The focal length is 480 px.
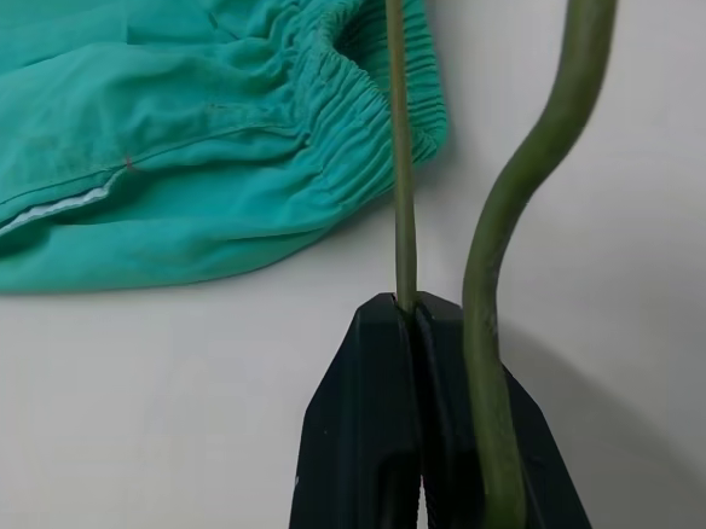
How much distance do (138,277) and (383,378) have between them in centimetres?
9.2

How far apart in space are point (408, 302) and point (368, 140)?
0.04m

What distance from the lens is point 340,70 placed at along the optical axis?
4.50 inches

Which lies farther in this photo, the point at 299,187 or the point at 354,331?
the point at 299,187

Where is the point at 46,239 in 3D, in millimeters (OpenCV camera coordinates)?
(-90, -7, 137)

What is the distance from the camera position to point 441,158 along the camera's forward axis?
117 mm

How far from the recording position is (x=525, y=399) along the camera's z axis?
66 mm

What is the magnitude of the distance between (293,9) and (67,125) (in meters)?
0.07

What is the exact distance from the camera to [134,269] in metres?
0.13

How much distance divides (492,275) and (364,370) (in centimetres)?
2.2

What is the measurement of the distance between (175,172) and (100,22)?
0.06m

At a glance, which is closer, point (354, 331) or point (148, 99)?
point (354, 331)

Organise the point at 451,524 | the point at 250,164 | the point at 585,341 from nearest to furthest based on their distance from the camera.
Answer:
the point at 451,524 < the point at 585,341 < the point at 250,164

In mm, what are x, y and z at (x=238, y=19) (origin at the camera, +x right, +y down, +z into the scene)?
(-33, -71, 137)

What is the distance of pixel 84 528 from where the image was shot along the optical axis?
126mm

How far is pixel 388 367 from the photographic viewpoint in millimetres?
67

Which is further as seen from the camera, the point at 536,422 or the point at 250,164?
the point at 250,164

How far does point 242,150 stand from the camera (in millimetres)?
124

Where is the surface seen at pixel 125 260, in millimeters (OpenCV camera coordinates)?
(-62, -1, 129)

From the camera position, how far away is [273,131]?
0.12 meters

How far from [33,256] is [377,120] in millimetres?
108

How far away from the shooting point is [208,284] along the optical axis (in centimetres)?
12.9

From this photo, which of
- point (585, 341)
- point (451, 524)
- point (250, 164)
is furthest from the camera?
point (250, 164)
